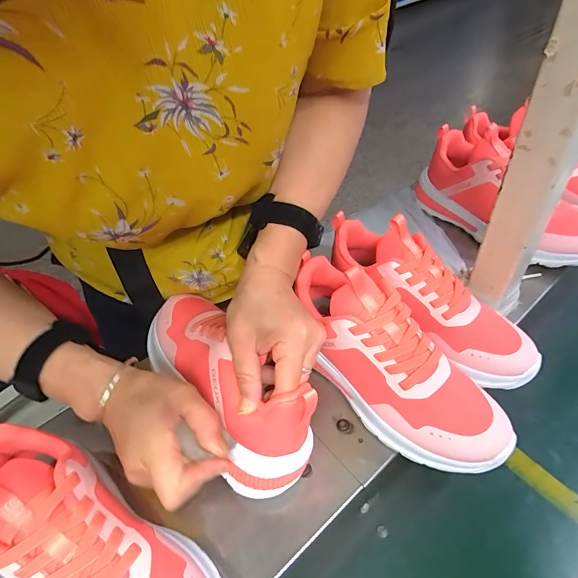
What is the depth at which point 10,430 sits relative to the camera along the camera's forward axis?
0.280 metres

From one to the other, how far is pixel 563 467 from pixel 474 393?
0.119m

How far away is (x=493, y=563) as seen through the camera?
11.41 inches

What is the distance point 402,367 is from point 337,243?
156mm

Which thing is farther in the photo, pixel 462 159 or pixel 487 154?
pixel 462 159

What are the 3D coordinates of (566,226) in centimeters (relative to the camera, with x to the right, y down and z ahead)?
(33.5, -7.5, 43.8)

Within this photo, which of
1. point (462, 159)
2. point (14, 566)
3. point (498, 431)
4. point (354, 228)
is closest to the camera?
point (14, 566)

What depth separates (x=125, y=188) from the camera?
237 millimetres

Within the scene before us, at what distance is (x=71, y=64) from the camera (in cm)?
18.2

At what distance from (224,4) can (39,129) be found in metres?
0.117

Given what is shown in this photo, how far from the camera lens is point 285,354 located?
0.883 feet

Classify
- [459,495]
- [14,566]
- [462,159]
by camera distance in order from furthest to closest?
[462,159], [459,495], [14,566]

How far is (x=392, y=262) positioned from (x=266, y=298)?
0.462ft

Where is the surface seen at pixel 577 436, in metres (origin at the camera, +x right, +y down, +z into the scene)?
(0.274, 0.140, 0.344)

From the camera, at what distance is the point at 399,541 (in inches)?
11.96

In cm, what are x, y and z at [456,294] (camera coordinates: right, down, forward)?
(16.4, 0.5, 35.4)

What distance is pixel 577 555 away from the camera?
28.4cm

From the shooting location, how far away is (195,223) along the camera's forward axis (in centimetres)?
30.1

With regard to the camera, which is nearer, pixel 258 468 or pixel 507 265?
pixel 258 468

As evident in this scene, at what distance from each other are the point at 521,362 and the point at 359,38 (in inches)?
12.04

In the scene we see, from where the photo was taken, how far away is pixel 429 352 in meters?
0.318

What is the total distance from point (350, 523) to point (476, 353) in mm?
190

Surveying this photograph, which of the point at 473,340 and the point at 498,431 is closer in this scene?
the point at 498,431
